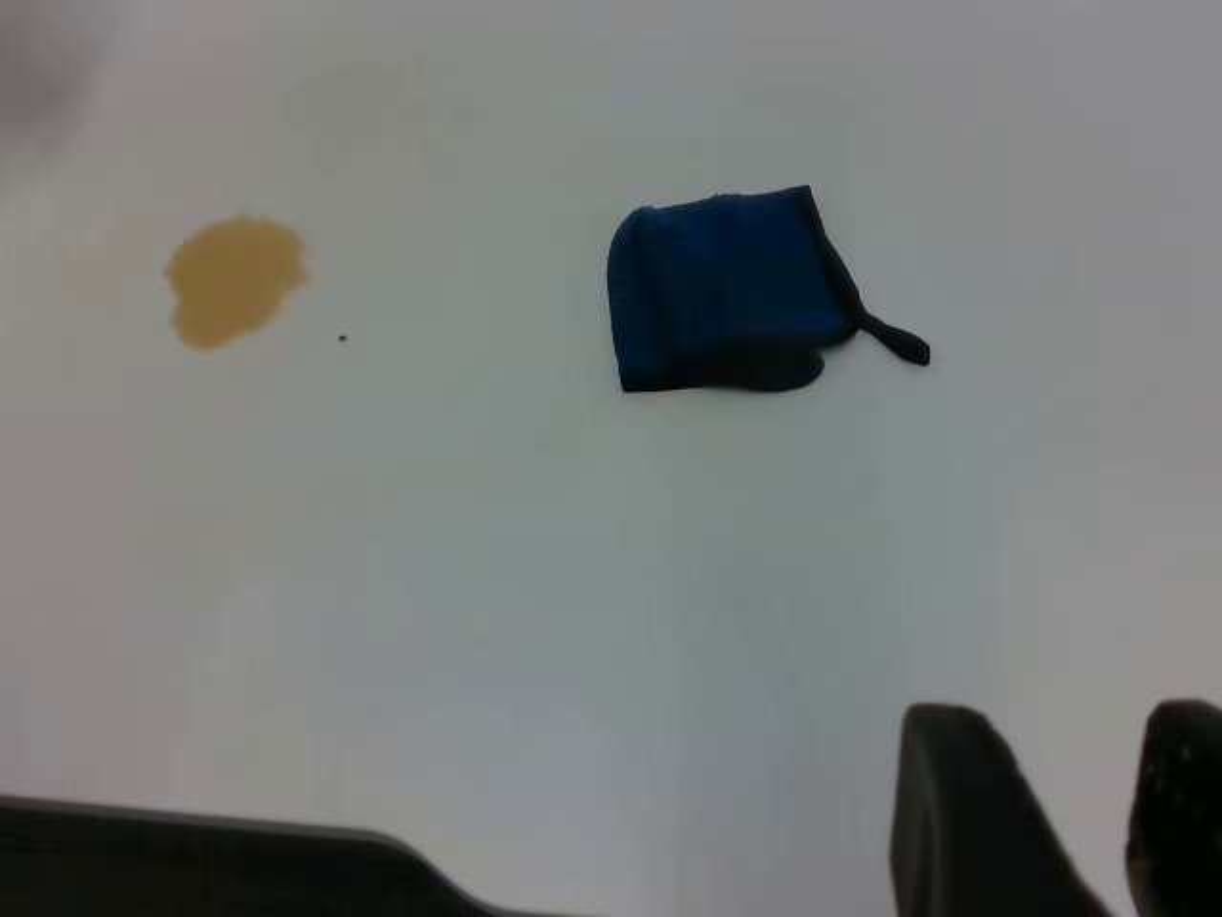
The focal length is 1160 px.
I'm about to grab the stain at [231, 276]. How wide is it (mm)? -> 72 mm
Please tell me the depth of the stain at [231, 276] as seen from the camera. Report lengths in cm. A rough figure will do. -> 62 cm
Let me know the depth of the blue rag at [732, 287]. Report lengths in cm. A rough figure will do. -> 60 cm
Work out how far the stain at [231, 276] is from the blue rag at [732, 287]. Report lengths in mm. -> 265 mm
